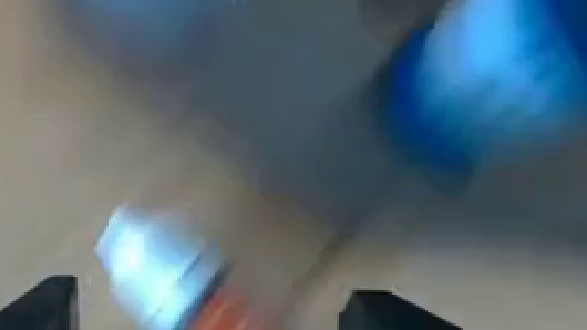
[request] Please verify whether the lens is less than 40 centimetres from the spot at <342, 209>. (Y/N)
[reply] Y
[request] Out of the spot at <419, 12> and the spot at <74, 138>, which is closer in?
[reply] spot at <74, 138>
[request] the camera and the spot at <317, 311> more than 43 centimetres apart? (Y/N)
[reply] N
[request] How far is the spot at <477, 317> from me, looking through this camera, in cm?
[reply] 19.5
